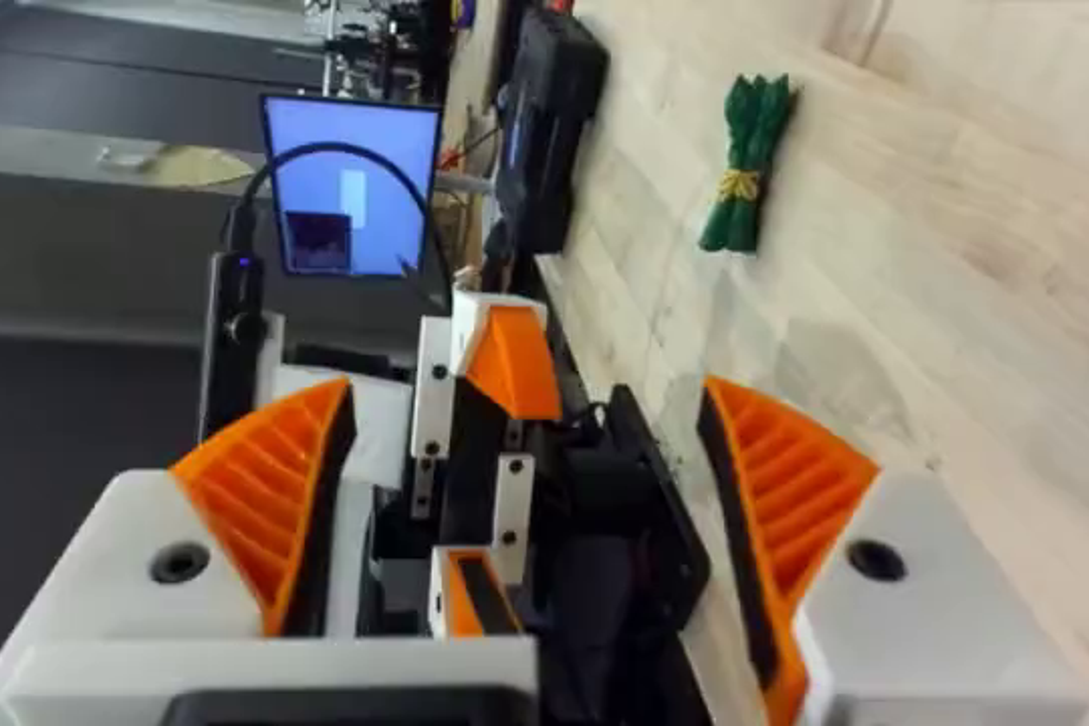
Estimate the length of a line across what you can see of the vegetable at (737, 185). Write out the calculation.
Physical size: about 9.9 cm
Endpoints: (720, 251), (766, 77)
Apparent size = sqrt((766 - 720)^2 + (251 - 77)^2) = 180 px
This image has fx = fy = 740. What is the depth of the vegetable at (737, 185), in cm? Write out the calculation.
Depth = focal length * physical size / apparent size = 740 * 9.9 / 180 = 40.7 cm
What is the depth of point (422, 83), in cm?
378.5
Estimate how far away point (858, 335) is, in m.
0.344
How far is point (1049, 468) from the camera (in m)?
0.248
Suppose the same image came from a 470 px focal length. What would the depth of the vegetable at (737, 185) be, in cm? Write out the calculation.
Depth = focal length * physical size / apparent size = 470 * 9.9 / 180 = 25.9 cm
